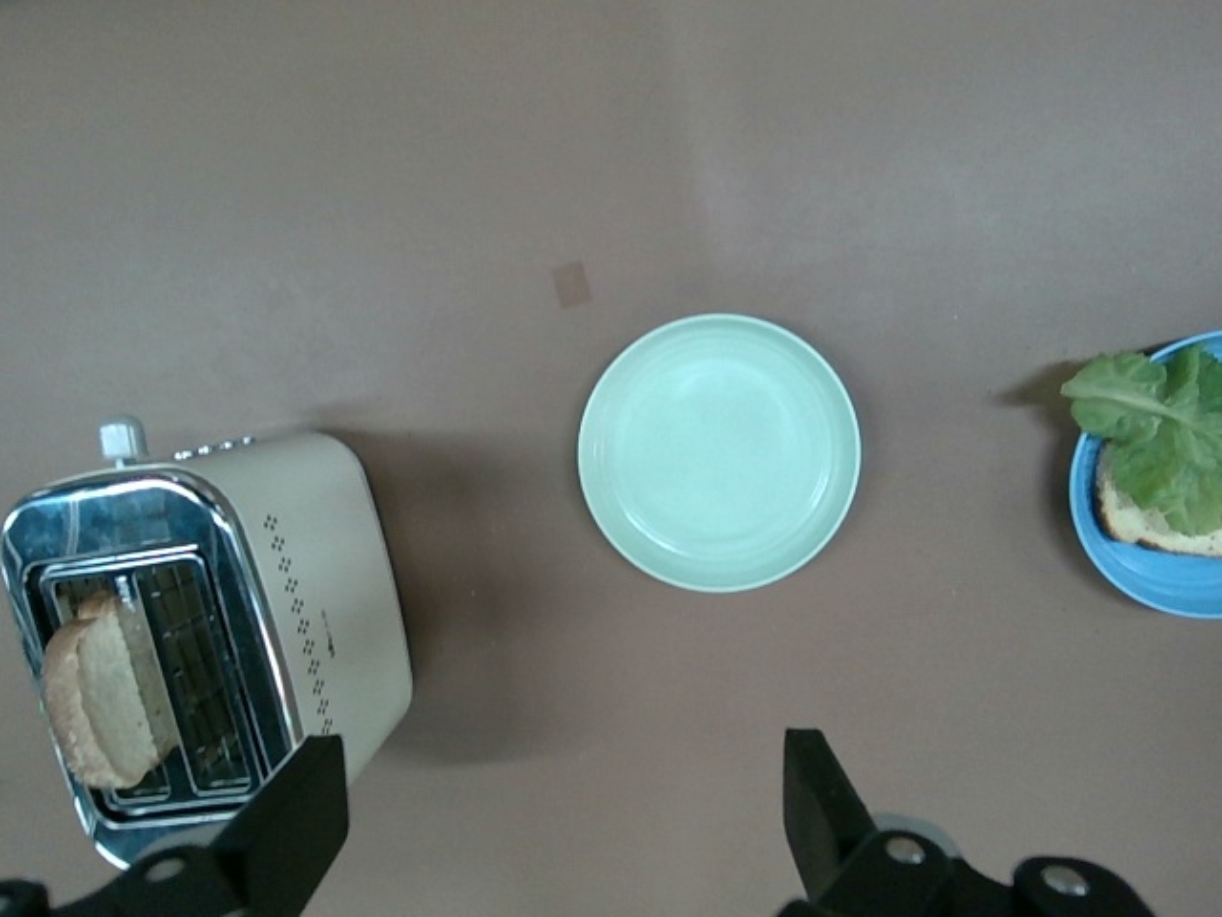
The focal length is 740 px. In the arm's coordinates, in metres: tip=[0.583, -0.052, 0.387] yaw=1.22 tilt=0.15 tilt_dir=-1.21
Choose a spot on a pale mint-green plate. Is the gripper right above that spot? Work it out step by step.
Pale mint-green plate: pixel (718, 440)
Spot straight below the gripper: (664, 451)
Gap right in the picture ≈ 0.040 m
Gap up in the picture ≈ 0.008 m
Picture right, in the arm's axes = (cos(yaw), sin(yaw)) = (cos(1.22), sin(1.22)) = (0.344, 0.939)
Picture up, in the arm's axes = (-sin(yaw), cos(yaw)) = (-0.939, 0.344)
Move = gap right × picture right + gap up × picture up = 0.040 × (0.344, 0.939) + 0.008 × (-0.939, 0.344) = (0.006, 0.040) m
New position = tip + move = (0.583, -0.052) + (0.006, 0.040) = (0.589, -0.012) m
Distance to move = √(0.006² + 0.040²) = 0.040 m
Lined up (within 0.02 m)? 0.040 ≥ 0.02, so no
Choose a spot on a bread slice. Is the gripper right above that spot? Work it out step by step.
Bread slice: pixel (104, 686)
Spot straight below the gripper: (664, 451)
Gap right in the picture ≈ -0.292 m
Gap up in the picture ≈ -0.093 m
Picture right, in the arm's axes = (cos(yaw), sin(yaw)) = (cos(1.22), sin(1.22)) = (0.344, 0.939)
Picture up, in the arm's axes = (-sin(yaw), cos(yaw)) = (-0.939, 0.344)
Move = gap right × picture right + gap up × picture up = -0.292 × (0.344, 0.939) + (-0.093) × (-0.939, 0.344) = (-0.013, -0.306) m
New position = tip + move = (0.583, -0.052) + (-0.013, -0.306) = (0.570, -0.358) m
Distance to move = √((-0.013)² + (-0.306)²) = 0.306 m
Lined up (within 0.02 m)? 0.306 ≥ 0.02, so no
